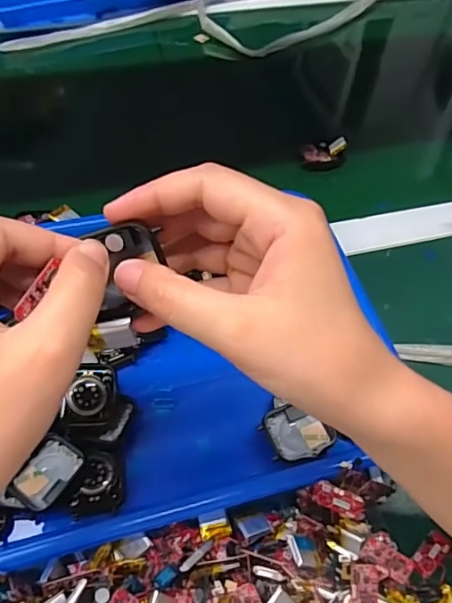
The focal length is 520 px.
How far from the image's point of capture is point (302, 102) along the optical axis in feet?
7.181

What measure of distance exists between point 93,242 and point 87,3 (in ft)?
1.966

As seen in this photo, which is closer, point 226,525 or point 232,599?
point 232,599

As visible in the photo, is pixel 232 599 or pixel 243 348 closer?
pixel 243 348

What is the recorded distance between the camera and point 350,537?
30.6cm

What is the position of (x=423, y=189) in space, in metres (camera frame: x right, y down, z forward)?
(0.392, -0.220, 1.051)

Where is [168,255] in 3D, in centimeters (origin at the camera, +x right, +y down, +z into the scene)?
(-2.5, -2.0, 23.3)

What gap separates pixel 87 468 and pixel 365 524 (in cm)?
17.0

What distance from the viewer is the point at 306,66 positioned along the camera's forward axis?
82.25 inches

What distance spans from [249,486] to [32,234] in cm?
20.9

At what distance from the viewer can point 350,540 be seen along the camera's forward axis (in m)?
0.307

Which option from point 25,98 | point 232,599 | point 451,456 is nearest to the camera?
point 451,456

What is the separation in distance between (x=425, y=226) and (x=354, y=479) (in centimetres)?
26.5

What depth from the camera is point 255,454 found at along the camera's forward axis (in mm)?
330

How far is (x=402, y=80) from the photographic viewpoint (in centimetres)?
171.8

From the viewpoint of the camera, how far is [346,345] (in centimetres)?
19.0

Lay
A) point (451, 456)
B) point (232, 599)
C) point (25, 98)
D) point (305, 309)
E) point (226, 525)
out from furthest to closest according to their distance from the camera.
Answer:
point (25, 98)
point (226, 525)
point (232, 599)
point (451, 456)
point (305, 309)

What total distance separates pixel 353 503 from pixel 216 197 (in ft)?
0.669

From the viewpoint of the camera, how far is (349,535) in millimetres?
305

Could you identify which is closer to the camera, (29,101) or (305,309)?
(305,309)

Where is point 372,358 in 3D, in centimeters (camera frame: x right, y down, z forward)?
(5.5, 2.2, 19.7)

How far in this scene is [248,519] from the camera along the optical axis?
0.318 metres

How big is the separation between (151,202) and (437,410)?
14.3 cm
